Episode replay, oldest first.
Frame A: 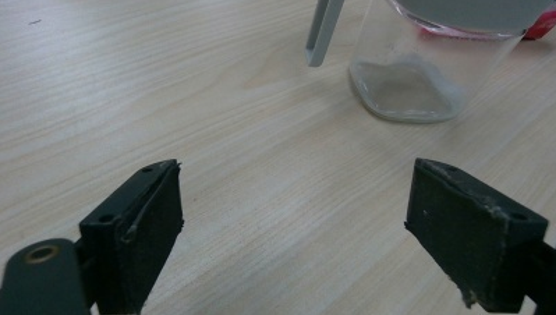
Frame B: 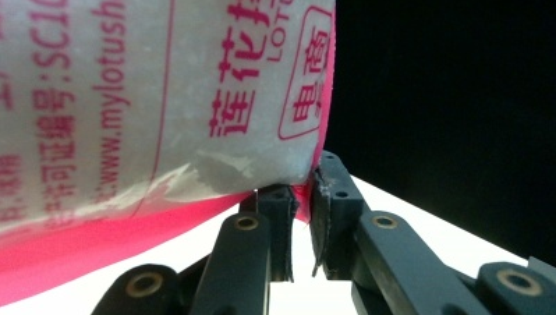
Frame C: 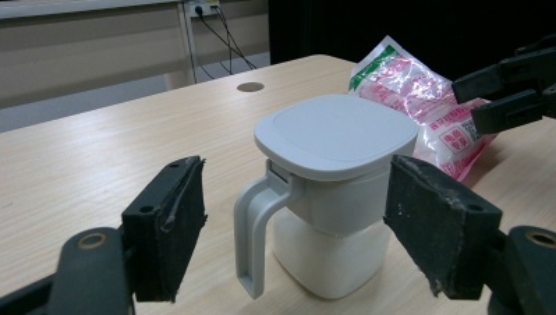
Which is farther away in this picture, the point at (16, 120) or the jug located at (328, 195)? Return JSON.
{"value": "point at (16, 120)"}
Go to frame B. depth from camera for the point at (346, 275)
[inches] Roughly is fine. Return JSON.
{"value_in": 3}
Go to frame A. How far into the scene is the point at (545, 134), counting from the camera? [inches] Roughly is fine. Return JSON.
{"value_in": 8}
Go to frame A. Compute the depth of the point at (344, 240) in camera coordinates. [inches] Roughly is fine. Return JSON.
{"value_in": 6}
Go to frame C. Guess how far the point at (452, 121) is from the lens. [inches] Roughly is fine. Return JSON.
{"value_in": 12}
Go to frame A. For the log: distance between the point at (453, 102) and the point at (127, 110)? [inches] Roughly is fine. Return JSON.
{"value_in": 8}
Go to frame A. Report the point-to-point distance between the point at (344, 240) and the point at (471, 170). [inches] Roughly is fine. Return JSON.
{"value_in": 4}
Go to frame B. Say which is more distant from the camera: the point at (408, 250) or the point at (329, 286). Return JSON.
{"value": "point at (329, 286)"}
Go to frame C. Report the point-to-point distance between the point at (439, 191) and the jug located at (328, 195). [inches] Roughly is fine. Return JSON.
{"value_in": 3}
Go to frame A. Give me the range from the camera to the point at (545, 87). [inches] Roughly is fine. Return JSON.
{"value_in": 10}
